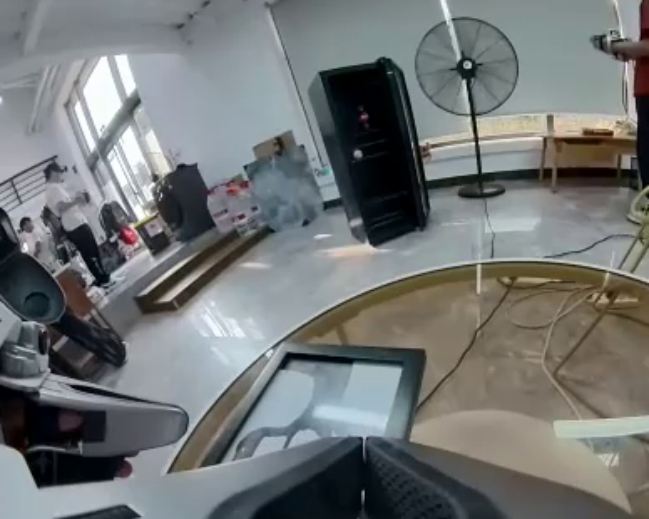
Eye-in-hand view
Query: Tell me the distance from the camera to the point at x=233, y=203. [m] Tell me briefly.
Result: I'd say 2.94 metres.
Query: Distance from camera to the point at x=166, y=200 minus distance to the point at x=250, y=310: what is it in m? Tell me briefly.
Result: It's 1.75 metres farther away.
Query: How long would a straight line from the point at x=166, y=200 to the point at x=250, y=310 be in m? Tell me briefly.
Result: Close to 2.64 metres.
